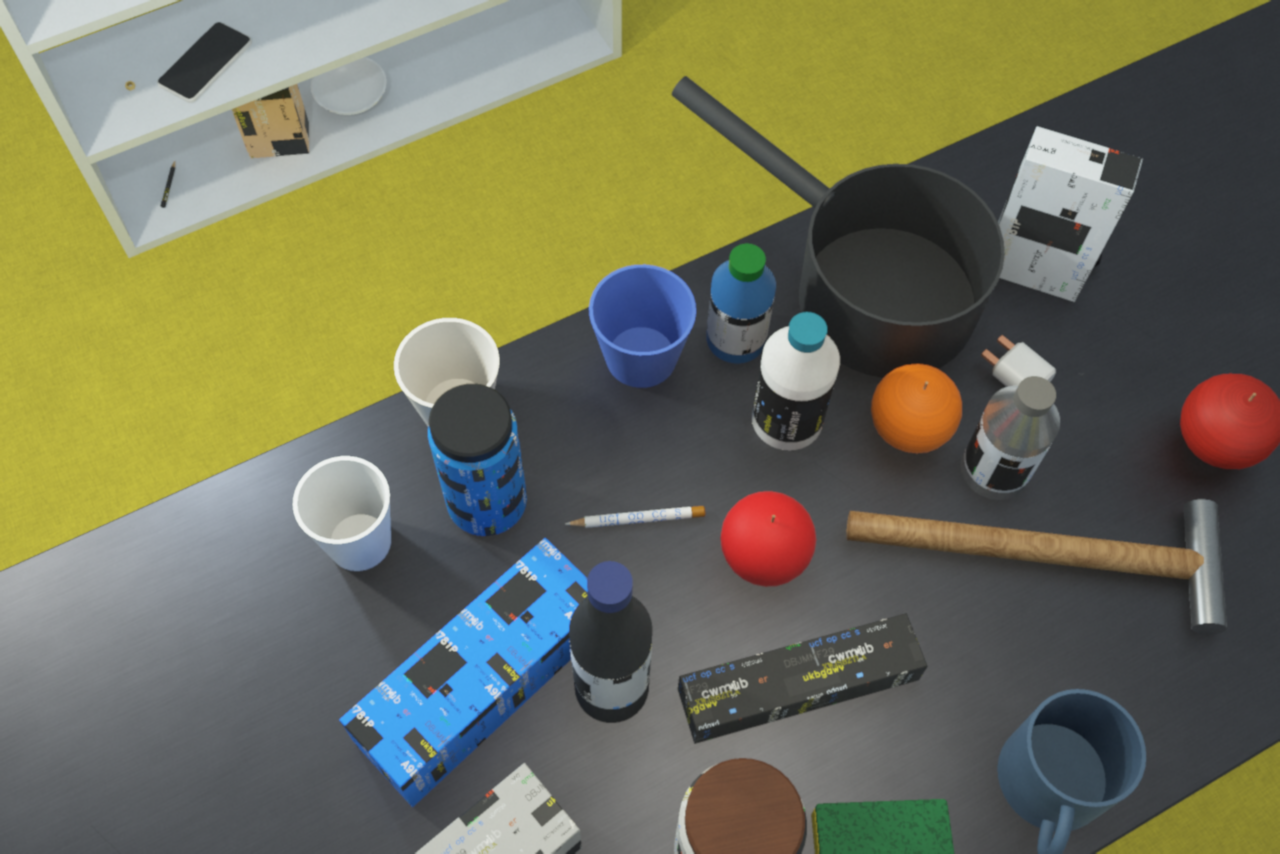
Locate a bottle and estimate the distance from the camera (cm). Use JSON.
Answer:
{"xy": [1011, 439], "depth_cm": 110.9}

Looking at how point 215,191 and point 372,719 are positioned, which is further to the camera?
point 215,191

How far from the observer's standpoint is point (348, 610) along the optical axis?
114.2cm

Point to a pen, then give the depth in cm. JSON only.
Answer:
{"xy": [639, 517], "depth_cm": 117.4}

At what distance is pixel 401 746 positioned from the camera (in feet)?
3.353

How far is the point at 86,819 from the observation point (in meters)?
1.062

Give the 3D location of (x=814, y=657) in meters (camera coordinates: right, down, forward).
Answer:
(0.137, 0.181, 1.089)

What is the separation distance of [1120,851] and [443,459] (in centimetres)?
122.2

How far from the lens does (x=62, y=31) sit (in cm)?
183.3

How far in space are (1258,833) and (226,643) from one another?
55.38 inches

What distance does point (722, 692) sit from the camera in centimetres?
107.5

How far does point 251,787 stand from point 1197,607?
2.521 feet

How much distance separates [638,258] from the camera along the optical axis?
2252mm

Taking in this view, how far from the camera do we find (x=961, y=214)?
1258 millimetres

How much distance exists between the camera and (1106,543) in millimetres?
1152

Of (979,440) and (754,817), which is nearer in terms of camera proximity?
(754,817)

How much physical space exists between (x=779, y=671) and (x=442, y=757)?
0.875 ft

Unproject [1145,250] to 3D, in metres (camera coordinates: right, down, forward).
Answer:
(0.480, -0.168, 1.318)
